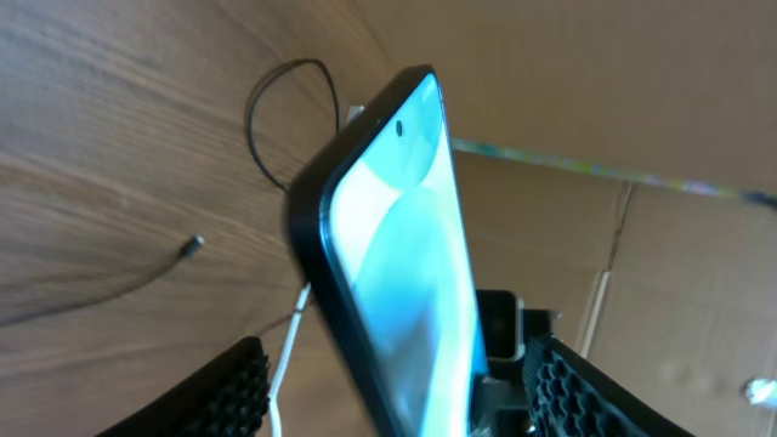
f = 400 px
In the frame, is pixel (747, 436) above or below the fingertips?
Pixel (747, 436) appears below the fingertips in the frame.
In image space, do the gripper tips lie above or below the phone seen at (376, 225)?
In the picture, the gripper tips are below the phone seen at (376, 225).
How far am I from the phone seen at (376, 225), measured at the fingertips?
The gap between the jaw tips and the phone seen at (376, 225) is about 4.0 cm.
